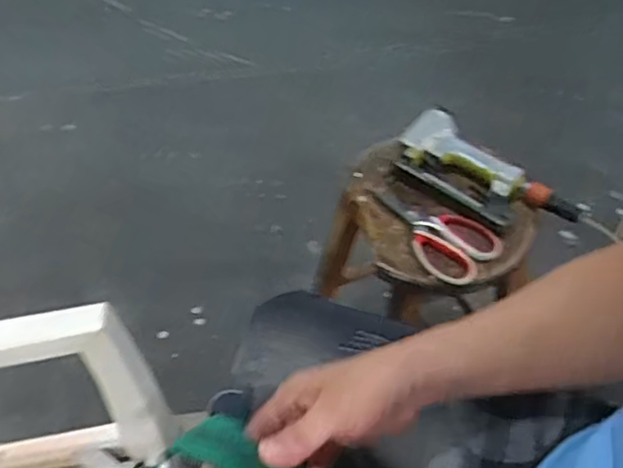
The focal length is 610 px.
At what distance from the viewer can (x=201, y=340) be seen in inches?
46.42

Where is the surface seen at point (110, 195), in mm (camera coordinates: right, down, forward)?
(-424, -82, 1304)

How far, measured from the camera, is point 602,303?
46.3cm

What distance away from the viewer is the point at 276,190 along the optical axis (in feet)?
4.65

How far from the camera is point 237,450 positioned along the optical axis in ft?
1.45

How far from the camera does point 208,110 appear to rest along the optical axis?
62.13 inches

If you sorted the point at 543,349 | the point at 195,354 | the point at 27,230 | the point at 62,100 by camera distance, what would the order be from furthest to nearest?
the point at 62,100 > the point at 27,230 > the point at 195,354 > the point at 543,349

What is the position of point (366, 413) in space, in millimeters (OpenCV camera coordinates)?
(40, 132, 452)

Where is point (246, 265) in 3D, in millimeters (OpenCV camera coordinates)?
(-140, 68, 1333)

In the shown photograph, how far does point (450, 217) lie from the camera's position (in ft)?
2.54

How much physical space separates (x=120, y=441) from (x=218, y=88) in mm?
1088

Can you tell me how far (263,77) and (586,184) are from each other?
2.847 ft

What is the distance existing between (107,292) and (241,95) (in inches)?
22.83

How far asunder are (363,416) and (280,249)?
0.89 metres

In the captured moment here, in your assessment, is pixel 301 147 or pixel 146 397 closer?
pixel 146 397

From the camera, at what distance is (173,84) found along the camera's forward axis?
1573 millimetres

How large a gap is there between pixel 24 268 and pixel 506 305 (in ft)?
3.66

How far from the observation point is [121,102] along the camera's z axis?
1.57 meters

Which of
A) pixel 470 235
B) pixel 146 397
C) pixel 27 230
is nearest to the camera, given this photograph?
pixel 146 397

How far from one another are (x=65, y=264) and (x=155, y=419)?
804mm

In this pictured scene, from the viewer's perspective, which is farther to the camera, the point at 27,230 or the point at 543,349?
the point at 27,230

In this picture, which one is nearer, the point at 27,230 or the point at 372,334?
the point at 372,334

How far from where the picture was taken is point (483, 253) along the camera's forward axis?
0.75 m
